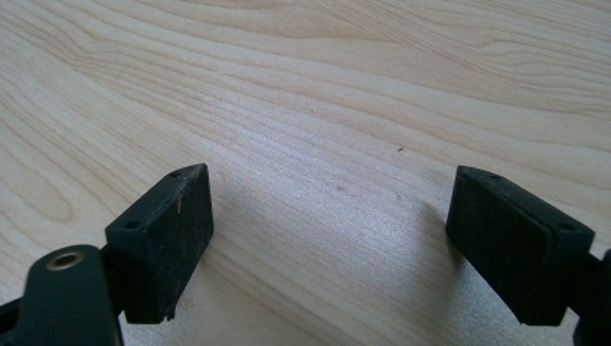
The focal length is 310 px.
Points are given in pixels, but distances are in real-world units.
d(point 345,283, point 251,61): 9.9 cm
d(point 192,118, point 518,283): 11.4 cm
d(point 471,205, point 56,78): 16.3 cm
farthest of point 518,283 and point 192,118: point 192,118
